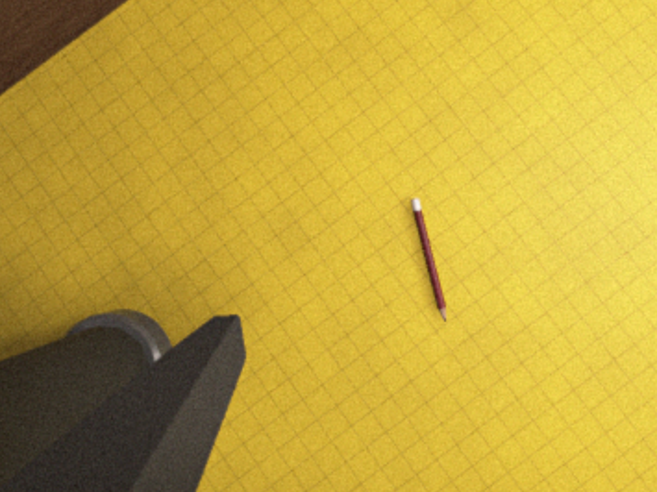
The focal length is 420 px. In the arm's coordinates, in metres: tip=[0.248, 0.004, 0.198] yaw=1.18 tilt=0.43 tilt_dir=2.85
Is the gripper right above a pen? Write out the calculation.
Pen: at (428, 258)
Where the gripper would land: (424, 253)
Error right in the picture ≈ 0.002 m
Error up in the picture ≈ -0.003 m
Picture right, in the arm's axes = (cos(yaw), sin(yaw)) = (cos(1.18), sin(1.18)) = (0.381, 0.925)
Picture up, in the arm's axes = (-sin(yaw), cos(yaw)) = (-0.925, 0.381)
Move = error right · picture right + error up · picture up = 0.002 · (0.381, 0.925) + (-0.003) · (-0.925, 0.381) = (0.004, 0.001) m
Goal = tip + move = (0.248, 0.004) + (0.004, 0.001) = (0.252, 0.005) m
Length of the move = √(0.004² + 0.001²) = 0.004 m
Lined up (within 0.02 m)? 0.004 < 0.02, so yes
